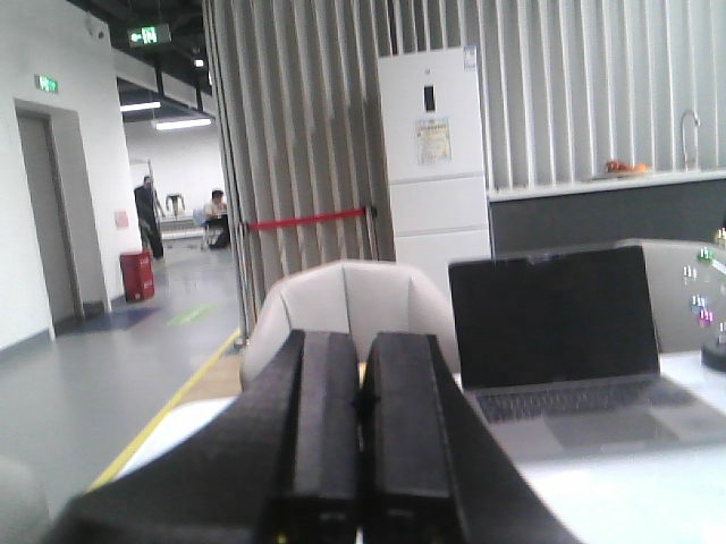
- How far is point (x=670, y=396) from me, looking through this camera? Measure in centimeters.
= 77.2
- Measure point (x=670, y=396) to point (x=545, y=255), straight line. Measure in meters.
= 0.257
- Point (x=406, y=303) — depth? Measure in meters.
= 1.244
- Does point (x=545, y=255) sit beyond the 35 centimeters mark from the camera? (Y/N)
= Y.
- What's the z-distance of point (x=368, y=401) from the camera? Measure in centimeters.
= 9.6
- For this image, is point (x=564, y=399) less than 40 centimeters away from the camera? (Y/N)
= N.
